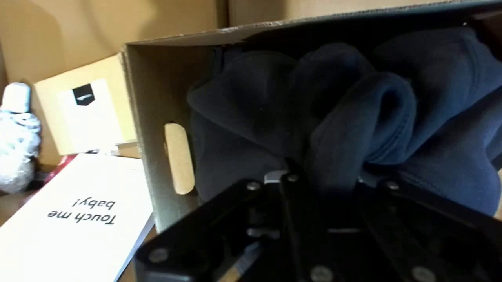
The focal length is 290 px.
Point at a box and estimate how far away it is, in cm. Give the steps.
Position in the image: (82, 95)
Opposite edges: (76, 69), (103, 148)
Apparent size = √((103 − 76)² + (148 − 69)²) = 83 px
Physical size ≈ 16.8 cm
Distance = focal length × physical size ÷ apparent size = 290 × 16.8 ÷ 83 = 58.7 cm
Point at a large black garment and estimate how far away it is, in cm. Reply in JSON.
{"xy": [359, 118], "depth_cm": 12.5}
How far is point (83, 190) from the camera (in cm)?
55.0
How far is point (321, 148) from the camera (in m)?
0.131
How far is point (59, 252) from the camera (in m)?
0.437
